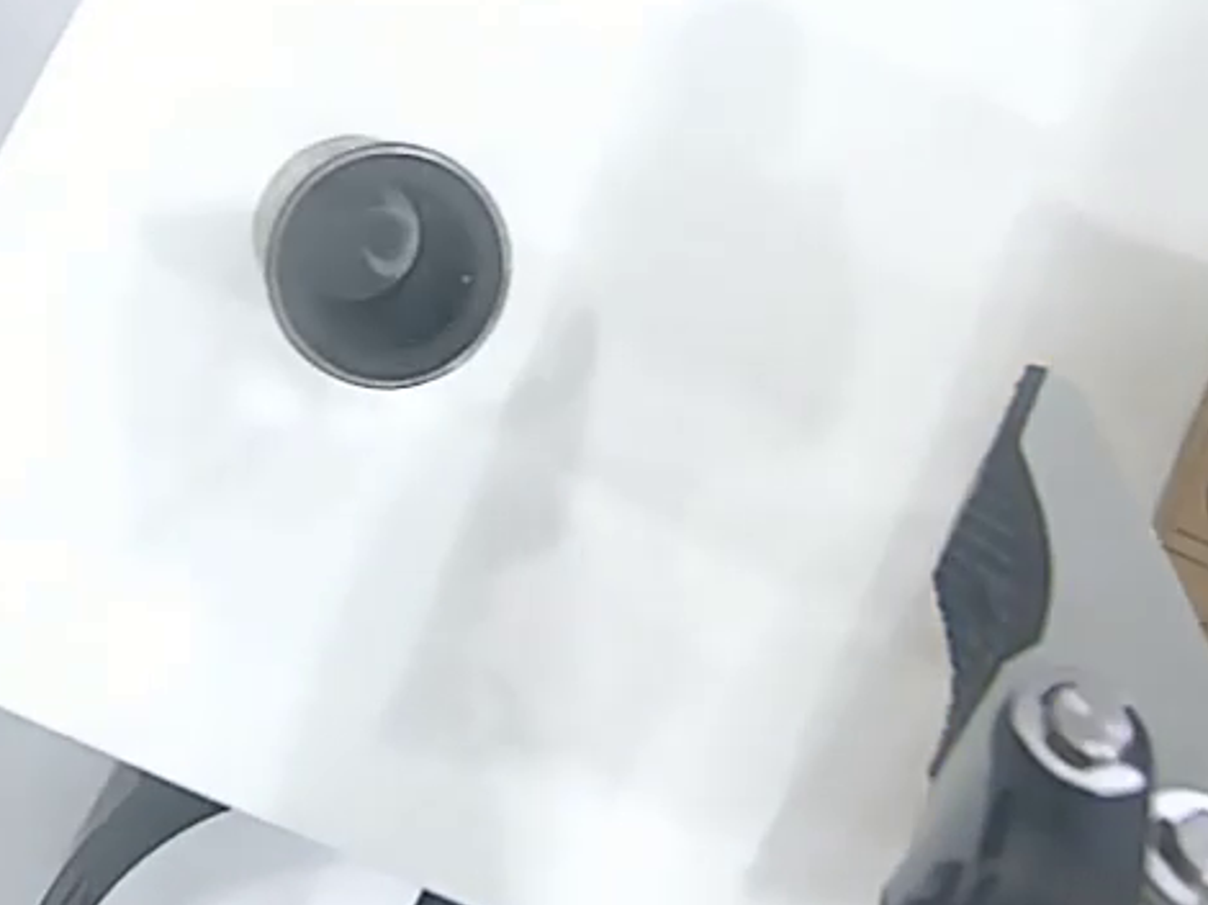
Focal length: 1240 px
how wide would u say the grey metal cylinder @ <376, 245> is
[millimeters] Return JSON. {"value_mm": 52}
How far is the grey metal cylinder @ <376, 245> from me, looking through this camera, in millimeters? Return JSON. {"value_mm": 257}
